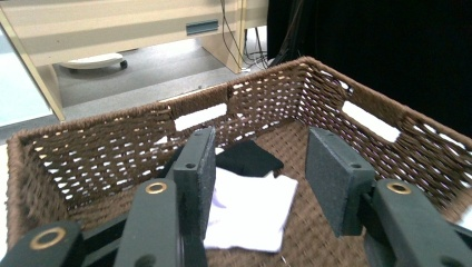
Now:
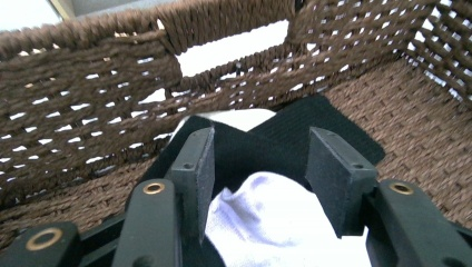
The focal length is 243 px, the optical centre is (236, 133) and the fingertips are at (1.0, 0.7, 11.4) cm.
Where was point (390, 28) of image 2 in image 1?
[281, 104]
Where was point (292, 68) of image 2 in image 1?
[231, 126]
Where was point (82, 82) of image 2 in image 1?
[132, 132]
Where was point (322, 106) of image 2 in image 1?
[252, 146]
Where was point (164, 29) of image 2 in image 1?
[170, 109]
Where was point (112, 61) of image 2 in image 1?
[147, 122]
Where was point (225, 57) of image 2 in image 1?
[196, 121]
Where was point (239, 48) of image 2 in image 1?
[202, 117]
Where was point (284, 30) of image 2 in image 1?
[224, 108]
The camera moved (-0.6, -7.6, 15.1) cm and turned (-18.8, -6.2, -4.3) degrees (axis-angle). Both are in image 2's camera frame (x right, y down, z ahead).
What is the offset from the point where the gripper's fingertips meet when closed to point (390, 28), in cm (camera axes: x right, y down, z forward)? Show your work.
Match in image 1: (281, 104)
Lens distortion: small
Without the rotation = (281, 104) rotated by (18.8, 6.2, 4.3) degrees = (321, 20)
Shift in x = 321 - 390 = -69 px
Pixels from centre = 321 - 236 = 85 px
Depth = (focal length × move right - pixels from centre × move ahead) / shift = (243 × (-0.6) - 85 × 15.1) / (-69) = (-145.8 - 1283.5) / (-69) = -1429.3 / (-69) = 20.7 cm
Right of the camera ≈ 13.3 cm
Down from the camera ≈ -9.1 cm
Offset = (right, down, depth) - fingertips = (13.3, -9.1, 20.7) - (1.0, 0.7, 11.4) = (12.3, -9.8, 9.3) cm
Between the fingers? no
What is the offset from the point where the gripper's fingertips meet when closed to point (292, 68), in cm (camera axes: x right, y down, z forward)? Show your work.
Match in image 1: (231, 126)
Lens distortion: small
Without the rotation = (231, 126) rotated by (18.8, 6.2, 4.3) degrees = (262, 43)
Shift in x = 262 - 292 = -30 px
Pixels from centre = 262 - 236 = 26 px
Depth = (focal length × move right - pixels from centre × move ahead) / shift = (243 × (-0.6) - 26 × 15.1) / (-30) = (-145.8 - 392.6) / (-30) = -538.4 / (-30) = 17.9 cm
Right of the camera = (x - centre x) × depth / focal length = (292 - 236) × 17.9 / 243 = 4.1 cm
Down from the camera = (y - centre y) × depth / focal length = (68 - 133) × 17.9 / 243 = -4.8 cm
Offset = (right, down, depth) - fingertips = (4.1, -4.8, 17.9) - (1.0, 0.7, 11.4) = (3.1, -5.5, 6.5) cm
Between the fingers? no
